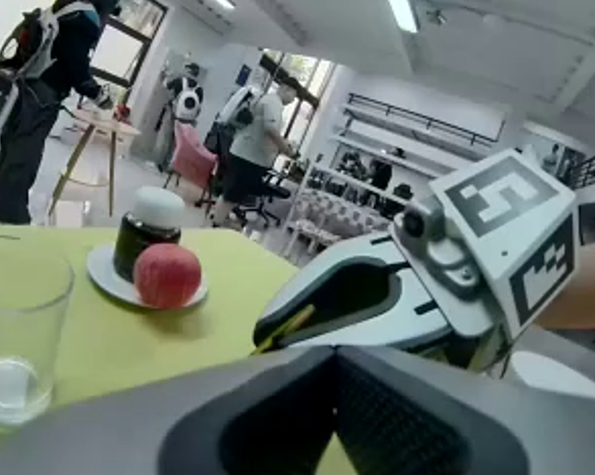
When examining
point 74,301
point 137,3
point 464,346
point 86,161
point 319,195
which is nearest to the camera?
point 464,346

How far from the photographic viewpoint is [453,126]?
341.8 cm

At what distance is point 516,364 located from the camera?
831 mm

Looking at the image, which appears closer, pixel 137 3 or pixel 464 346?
pixel 464 346

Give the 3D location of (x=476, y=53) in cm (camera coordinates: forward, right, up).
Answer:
(254.1, 185.4, 189.9)

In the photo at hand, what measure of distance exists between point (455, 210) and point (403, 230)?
0.127 ft

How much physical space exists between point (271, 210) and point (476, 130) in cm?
285.4

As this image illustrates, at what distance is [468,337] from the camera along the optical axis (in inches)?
5.46

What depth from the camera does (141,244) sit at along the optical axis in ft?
1.103

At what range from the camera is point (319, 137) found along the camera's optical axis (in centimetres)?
413.6

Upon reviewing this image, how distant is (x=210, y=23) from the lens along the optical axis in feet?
14.046

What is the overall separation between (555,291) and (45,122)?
6.644 feet

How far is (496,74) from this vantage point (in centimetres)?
270.5

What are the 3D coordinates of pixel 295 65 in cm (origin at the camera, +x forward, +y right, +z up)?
(421.9, -6.9, 258.7)

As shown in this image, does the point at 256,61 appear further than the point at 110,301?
Yes

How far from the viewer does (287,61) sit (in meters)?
4.260

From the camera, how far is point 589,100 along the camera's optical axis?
2.157 meters

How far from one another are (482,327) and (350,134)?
4.153 m

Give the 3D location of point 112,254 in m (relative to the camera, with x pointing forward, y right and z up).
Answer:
(0.366, -0.233, -0.026)

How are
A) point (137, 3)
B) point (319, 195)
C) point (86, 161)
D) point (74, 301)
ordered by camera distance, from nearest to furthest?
point (74, 301)
point (319, 195)
point (86, 161)
point (137, 3)

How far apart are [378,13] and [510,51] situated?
1.417 m

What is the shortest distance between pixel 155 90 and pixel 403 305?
5069mm

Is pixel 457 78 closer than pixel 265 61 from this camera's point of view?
Yes
